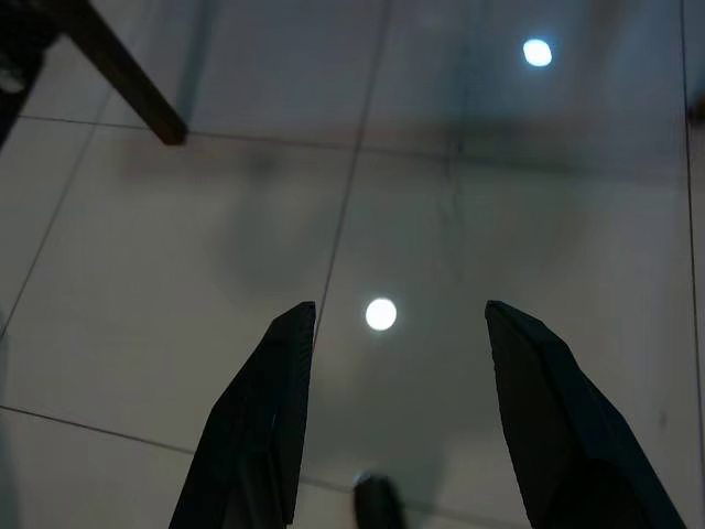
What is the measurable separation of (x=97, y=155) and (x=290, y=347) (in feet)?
3.249

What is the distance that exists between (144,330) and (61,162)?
41.5 cm

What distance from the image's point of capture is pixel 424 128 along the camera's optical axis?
85.4 centimetres

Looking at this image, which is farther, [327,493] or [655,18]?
[655,18]

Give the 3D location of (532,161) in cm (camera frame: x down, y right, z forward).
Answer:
(-18.4, 33.7, 83.4)

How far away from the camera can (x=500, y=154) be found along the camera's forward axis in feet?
2.744

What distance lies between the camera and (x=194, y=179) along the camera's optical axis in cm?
86.8

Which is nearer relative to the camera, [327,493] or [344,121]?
[327,493]

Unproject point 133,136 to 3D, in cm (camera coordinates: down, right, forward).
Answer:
(-25.4, -45.0, 91.4)

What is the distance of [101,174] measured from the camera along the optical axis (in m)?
0.888

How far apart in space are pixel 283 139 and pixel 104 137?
382 millimetres

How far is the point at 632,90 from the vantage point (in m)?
0.855

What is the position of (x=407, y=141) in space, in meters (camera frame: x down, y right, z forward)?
(-0.224, 0.103, 0.847)

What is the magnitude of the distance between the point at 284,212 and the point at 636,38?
773 millimetres

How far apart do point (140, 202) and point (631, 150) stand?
0.935 m

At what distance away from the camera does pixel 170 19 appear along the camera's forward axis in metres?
1.016

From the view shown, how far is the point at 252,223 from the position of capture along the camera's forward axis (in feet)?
2.712

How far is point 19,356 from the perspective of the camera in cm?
79.1

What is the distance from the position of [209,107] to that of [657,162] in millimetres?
873

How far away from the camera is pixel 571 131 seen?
84.6 centimetres

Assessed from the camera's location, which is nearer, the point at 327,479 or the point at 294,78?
the point at 327,479
